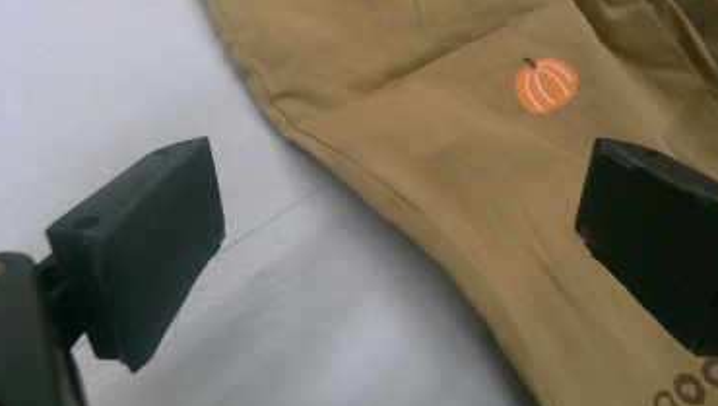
true distance the spot at pixel column 259, row 261 to the tan pants at column 464, row 160 = 0.08 m
farther from camera (the tan pants at column 464, row 160 vs the spot at pixel column 259, row 261) = the tan pants at column 464, row 160
farther from viewpoint the spot at pixel column 472, row 393 vs the spot at pixel column 394, row 78 = the spot at pixel column 394, row 78
the spot at pixel column 455, row 146 ↔ the spot at pixel column 148, row 94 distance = 0.12 m
